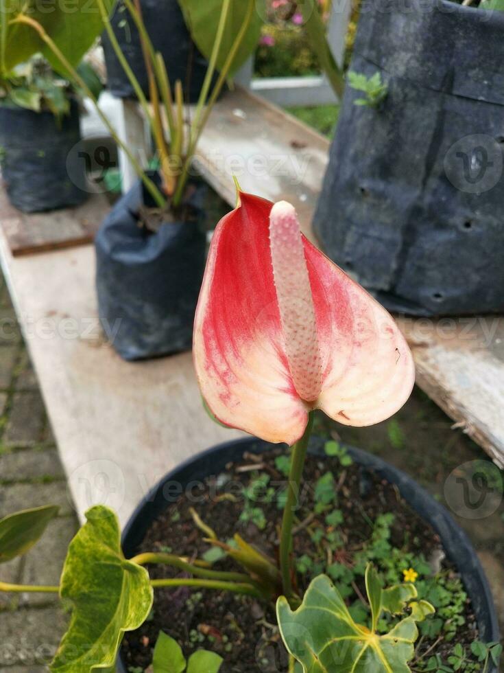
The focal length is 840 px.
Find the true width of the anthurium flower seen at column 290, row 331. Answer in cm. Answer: 8.6
